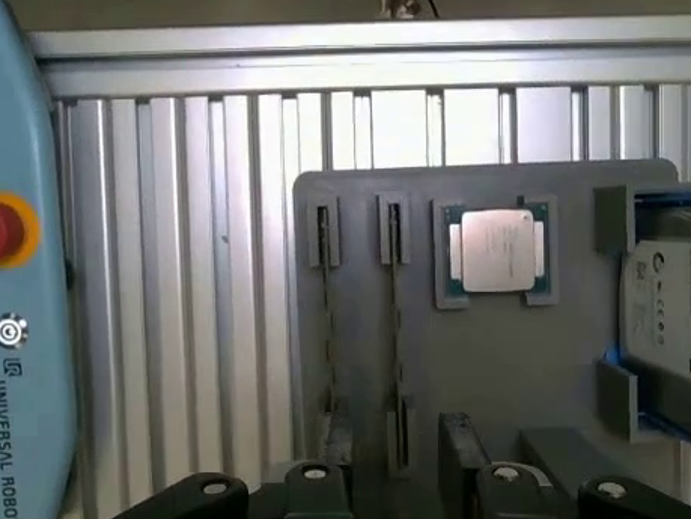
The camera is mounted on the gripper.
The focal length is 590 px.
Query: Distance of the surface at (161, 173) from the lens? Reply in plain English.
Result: In camera coordinates, the surface at (161, 173) has a depth of 33.0 cm.
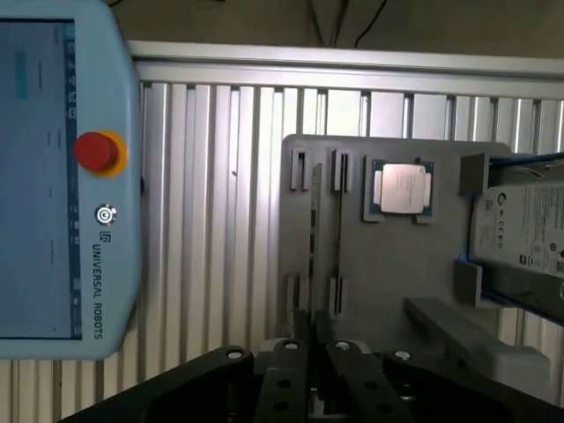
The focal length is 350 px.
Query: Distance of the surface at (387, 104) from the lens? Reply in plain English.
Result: In camera coordinates, the surface at (387, 104) has a depth of 31.7 cm.
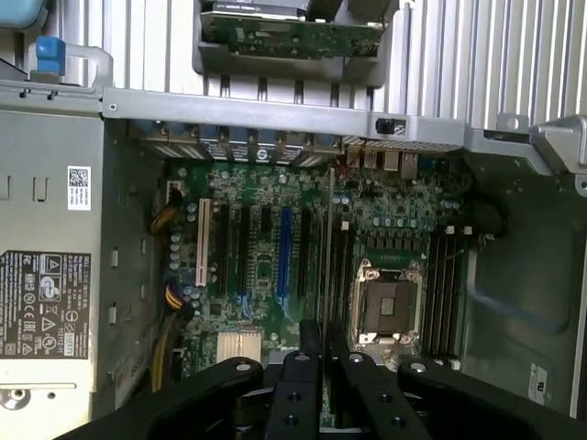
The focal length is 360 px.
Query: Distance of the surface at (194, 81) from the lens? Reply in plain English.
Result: In camera coordinates, the surface at (194, 81) has a depth of 37.5 cm.
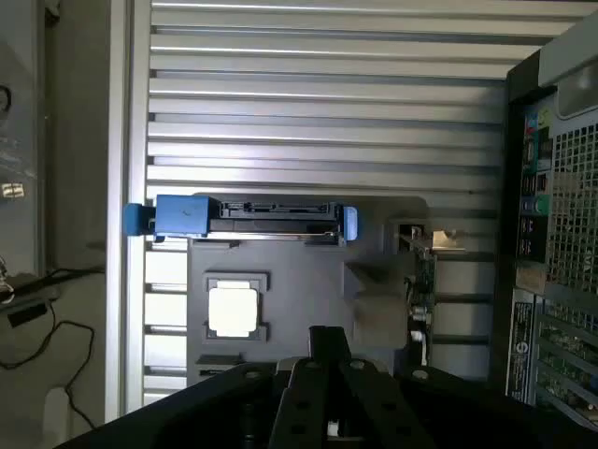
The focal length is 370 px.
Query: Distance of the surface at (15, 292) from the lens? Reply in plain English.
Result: In camera coordinates, the surface at (15, 292) has a depth of 43.5 cm.
